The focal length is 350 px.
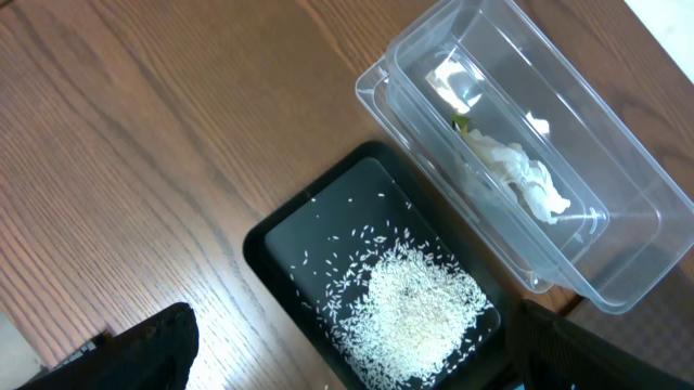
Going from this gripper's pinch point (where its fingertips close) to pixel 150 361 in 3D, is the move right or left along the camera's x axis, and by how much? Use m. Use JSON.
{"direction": "left", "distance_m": 0.041}

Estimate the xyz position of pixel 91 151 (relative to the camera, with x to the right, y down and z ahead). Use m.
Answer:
(-0.281, -0.049, 0.380)

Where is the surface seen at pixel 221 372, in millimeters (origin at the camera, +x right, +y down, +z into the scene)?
(-136, 187, 371)

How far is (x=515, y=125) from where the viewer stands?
0.42 metres

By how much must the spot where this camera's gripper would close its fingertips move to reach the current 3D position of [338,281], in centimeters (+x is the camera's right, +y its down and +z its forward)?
(-1.1, 6.0, 29.2)

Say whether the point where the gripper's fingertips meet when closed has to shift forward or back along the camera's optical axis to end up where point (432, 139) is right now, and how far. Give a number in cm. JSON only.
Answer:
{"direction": "forward", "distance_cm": 27.0}

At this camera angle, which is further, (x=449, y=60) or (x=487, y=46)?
(x=449, y=60)

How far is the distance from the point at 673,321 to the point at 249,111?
564mm

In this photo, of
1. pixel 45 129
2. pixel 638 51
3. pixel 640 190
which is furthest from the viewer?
pixel 638 51

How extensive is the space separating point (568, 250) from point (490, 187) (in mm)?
175

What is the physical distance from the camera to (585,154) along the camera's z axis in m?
0.38

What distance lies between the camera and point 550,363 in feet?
0.26

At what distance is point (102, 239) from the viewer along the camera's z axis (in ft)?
1.22

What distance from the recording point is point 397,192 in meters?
0.40

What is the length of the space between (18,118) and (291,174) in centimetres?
29.8

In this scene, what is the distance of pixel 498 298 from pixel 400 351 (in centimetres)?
12.8

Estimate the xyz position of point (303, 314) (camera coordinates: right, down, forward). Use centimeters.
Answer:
(-5.0, 12.9, 38.1)

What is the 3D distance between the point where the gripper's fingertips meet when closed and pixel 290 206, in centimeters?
30.2

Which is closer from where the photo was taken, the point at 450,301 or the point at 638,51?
the point at 450,301

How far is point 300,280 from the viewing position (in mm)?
384

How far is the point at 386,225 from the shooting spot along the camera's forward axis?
1.306 ft

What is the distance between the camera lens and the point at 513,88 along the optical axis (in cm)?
39.8

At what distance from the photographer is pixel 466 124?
16.24 inches

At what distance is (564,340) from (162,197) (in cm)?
39.8

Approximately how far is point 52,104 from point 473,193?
0.47 meters

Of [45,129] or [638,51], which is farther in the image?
[638,51]

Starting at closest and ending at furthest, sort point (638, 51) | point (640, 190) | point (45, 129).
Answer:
point (640, 190), point (45, 129), point (638, 51)
